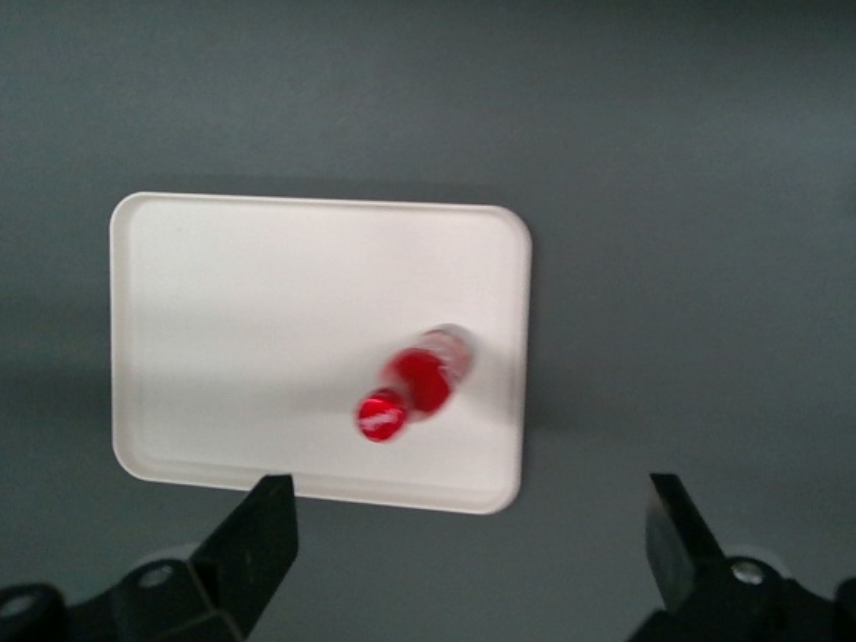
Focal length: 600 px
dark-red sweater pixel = can't see any dark-red sweater
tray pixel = <232, 311>
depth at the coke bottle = 37.3 centimeters
